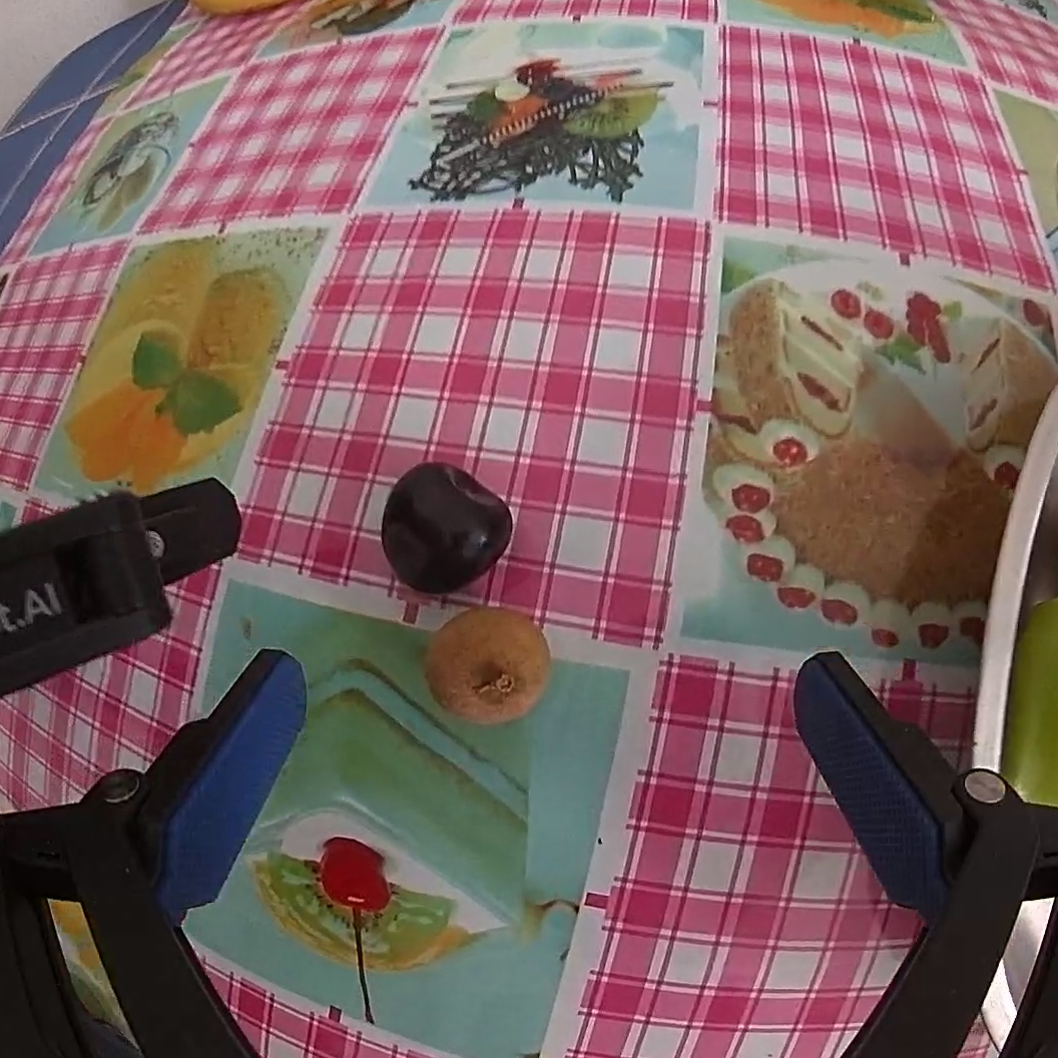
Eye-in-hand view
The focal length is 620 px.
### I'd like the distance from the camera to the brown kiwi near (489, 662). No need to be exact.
I'd say 12 cm.

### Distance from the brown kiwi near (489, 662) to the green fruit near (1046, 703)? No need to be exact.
12 cm

